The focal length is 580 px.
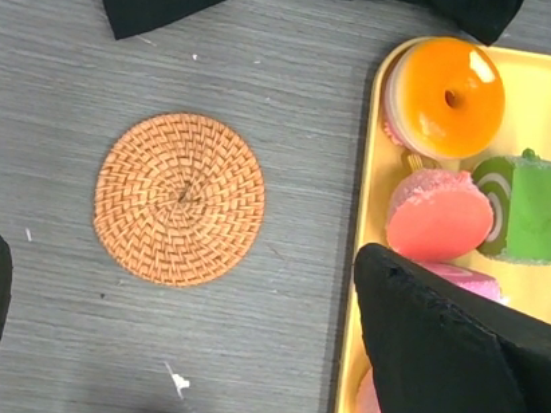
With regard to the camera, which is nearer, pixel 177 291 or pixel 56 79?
pixel 56 79

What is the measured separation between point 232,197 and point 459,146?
0.420 ft

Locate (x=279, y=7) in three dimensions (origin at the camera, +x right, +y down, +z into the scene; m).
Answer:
(0.002, -0.117, 0.339)

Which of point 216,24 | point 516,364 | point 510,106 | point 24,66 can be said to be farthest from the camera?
point 510,106

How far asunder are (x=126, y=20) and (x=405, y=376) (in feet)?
0.823

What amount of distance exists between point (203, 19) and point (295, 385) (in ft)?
0.728

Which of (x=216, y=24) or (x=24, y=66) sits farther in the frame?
(x=216, y=24)

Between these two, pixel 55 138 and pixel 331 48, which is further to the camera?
pixel 331 48

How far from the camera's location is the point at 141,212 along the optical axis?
0.319 metres

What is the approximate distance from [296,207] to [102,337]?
13.5cm

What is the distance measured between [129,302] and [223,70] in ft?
0.472

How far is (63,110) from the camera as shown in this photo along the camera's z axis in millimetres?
309

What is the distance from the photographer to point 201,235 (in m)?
0.329

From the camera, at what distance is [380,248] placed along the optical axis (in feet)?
0.455

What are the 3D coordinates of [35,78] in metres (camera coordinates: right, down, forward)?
(-0.133, -0.071, 0.304)

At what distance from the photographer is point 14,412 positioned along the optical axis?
311 millimetres

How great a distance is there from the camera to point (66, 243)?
0.314 metres

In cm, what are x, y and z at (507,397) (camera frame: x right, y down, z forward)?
(3.0, 2.5, 8.3)

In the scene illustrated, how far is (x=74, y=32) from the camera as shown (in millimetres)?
308

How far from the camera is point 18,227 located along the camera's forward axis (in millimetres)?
306

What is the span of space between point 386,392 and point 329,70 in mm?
251

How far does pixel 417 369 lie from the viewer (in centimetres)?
11.3

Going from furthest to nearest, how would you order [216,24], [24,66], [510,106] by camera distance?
[510,106]
[216,24]
[24,66]
